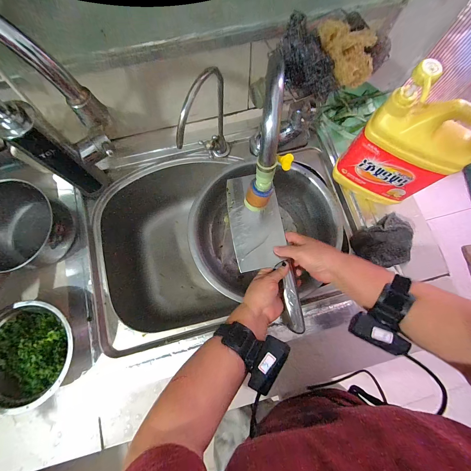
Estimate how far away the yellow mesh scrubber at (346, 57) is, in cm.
33.3
